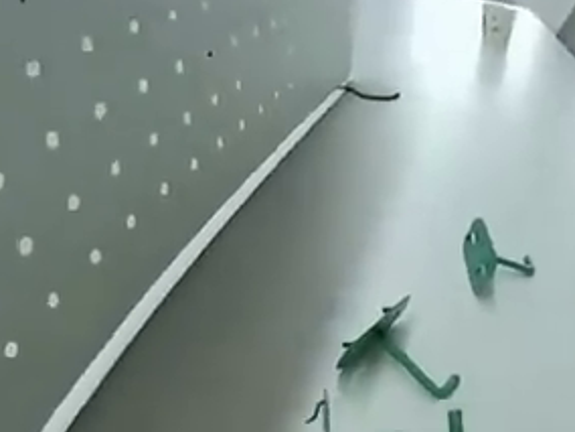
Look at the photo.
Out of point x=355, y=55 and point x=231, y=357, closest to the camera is point x=231, y=357.
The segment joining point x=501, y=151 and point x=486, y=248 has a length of 17.2 centimetres.
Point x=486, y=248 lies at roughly 20.3 centimetres from the camera.
